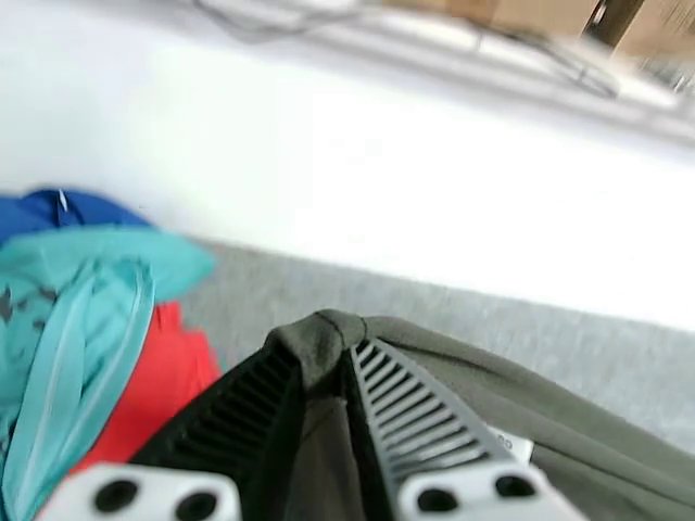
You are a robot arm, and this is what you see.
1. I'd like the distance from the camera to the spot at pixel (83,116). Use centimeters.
45.3 centimeters.
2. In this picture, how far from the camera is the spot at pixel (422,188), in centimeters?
49.3 centimeters.
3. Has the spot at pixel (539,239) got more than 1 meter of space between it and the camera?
Nope.
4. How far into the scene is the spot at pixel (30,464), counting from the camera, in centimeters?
30.9 centimeters.
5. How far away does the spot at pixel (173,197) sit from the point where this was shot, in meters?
0.507 meters.
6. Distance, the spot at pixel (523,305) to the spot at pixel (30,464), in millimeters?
515 millimeters.
